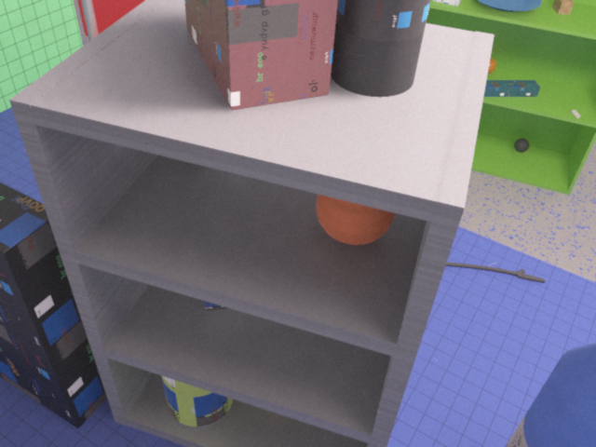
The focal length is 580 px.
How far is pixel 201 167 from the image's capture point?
1.773 ft

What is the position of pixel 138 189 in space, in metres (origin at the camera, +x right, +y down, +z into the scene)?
(-0.141, -0.030, 0.512)

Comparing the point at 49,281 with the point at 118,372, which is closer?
the point at 49,281

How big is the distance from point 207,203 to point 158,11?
0.536ft

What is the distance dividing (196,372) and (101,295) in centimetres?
11.0

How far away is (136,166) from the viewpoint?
516 millimetres

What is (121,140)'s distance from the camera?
36.0 cm

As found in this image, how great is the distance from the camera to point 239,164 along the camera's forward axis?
1.123 feet

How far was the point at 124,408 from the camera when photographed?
0.622m

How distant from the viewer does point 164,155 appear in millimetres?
357

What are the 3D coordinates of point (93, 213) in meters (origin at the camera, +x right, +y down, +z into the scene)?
(-0.165, -0.008, 0.468)

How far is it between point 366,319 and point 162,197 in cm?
21.0

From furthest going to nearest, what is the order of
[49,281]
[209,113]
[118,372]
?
[118,372], [49,281], [209,113]

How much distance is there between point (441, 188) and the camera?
1.059 feet

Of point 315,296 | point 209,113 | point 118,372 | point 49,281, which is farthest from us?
point 118,372

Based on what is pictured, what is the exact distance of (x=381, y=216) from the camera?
440mm

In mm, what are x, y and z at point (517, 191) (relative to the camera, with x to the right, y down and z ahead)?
(809, -118, 2135)

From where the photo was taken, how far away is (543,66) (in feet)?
6.963

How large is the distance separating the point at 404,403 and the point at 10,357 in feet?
1.438

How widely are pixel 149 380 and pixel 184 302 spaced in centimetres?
14.1

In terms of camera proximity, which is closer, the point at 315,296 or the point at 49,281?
the point at 315,296

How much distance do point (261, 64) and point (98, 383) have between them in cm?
43.7
